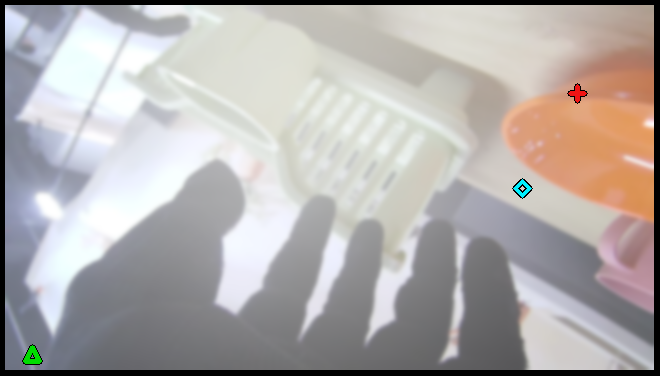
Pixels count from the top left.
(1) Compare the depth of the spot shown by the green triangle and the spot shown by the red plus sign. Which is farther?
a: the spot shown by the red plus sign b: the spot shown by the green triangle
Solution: b
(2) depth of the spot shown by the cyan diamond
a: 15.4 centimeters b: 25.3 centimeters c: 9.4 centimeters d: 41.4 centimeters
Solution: d
